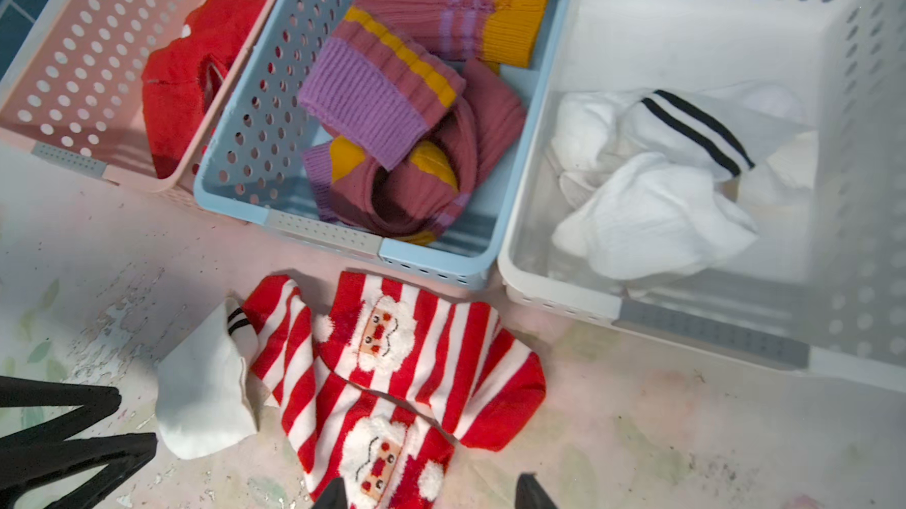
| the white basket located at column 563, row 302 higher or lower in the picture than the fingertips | higher |
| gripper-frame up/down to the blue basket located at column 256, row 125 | up by 7.8 cm |
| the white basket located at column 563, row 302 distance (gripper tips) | 12.1 cm |
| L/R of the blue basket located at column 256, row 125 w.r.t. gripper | left |
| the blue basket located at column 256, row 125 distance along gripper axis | 22.9 cm |
